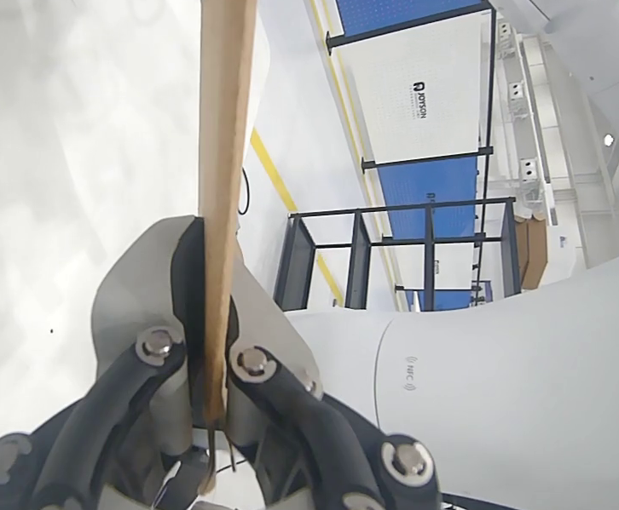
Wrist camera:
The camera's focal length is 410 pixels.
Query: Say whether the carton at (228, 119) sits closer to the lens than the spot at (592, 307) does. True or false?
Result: true
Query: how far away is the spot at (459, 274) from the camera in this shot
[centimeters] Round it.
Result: 493 cm
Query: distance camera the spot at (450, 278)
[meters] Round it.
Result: 5.01 m
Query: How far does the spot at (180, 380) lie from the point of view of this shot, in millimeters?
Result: 85 mm
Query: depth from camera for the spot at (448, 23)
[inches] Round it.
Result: 125 in
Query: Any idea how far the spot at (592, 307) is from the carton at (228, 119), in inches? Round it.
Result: 17 in
